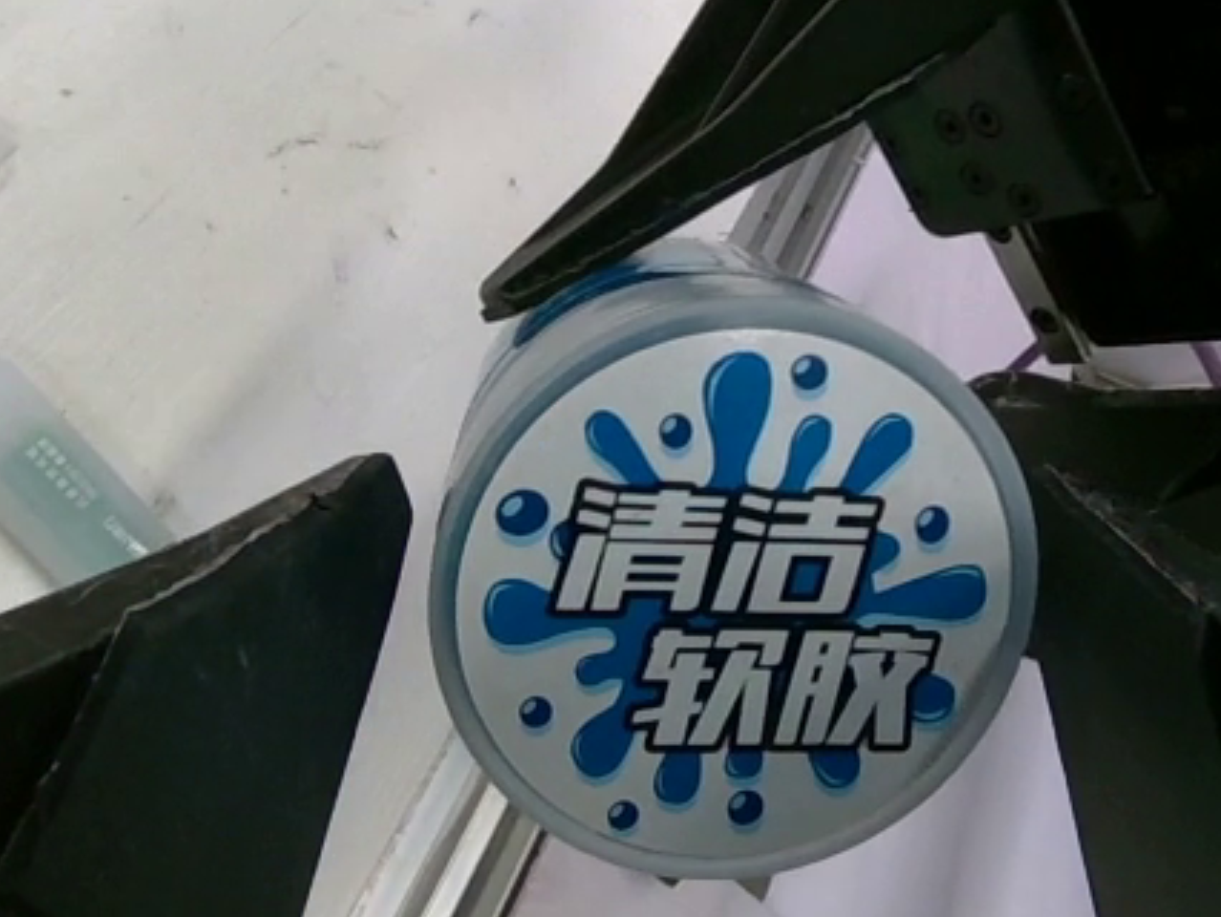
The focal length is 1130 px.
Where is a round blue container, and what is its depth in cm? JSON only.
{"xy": [732, 577], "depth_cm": 11.6}
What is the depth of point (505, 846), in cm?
33.7
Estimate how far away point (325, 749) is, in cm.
12.4
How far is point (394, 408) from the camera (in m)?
0.324
